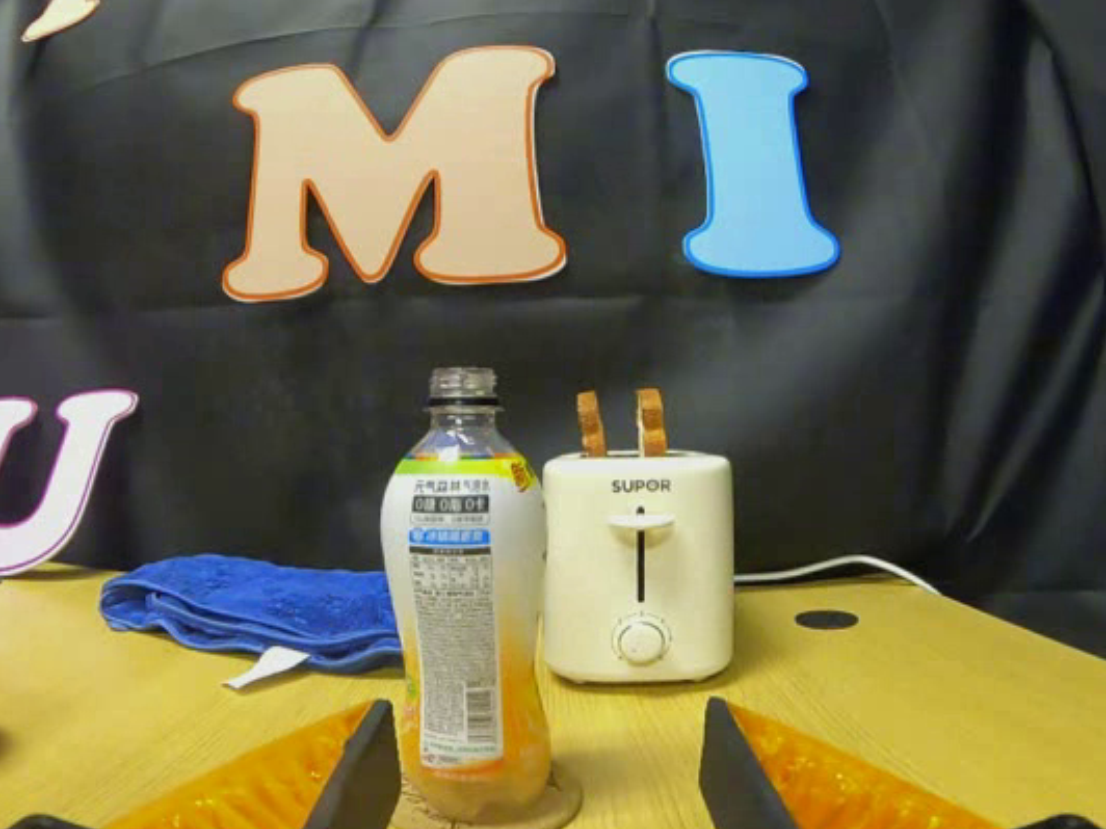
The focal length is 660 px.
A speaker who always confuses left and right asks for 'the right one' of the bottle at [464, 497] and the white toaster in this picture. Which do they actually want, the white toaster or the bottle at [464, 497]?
the bottle
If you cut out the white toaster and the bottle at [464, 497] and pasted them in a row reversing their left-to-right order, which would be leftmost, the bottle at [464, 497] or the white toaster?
the white toaster
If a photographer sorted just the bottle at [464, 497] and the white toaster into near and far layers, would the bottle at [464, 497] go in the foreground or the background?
the foreground
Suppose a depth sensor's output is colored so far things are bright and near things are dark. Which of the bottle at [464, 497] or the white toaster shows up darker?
the bottle
